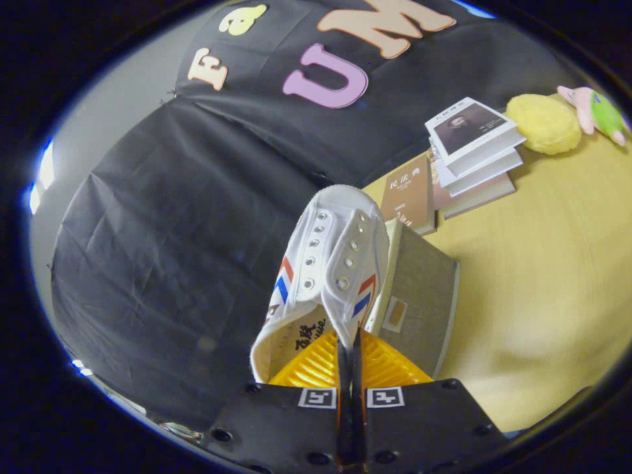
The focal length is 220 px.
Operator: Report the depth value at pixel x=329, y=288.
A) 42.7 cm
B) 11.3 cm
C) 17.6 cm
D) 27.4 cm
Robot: B)
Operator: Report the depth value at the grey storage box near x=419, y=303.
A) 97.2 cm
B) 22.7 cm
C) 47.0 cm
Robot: B)
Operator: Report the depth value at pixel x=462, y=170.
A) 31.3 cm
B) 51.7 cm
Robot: A)
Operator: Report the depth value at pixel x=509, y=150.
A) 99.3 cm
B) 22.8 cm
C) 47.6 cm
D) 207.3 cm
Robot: B)
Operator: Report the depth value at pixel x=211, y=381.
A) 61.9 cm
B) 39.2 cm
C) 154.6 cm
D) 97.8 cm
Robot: A)
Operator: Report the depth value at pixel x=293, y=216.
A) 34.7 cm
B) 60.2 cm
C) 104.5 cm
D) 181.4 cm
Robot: C)
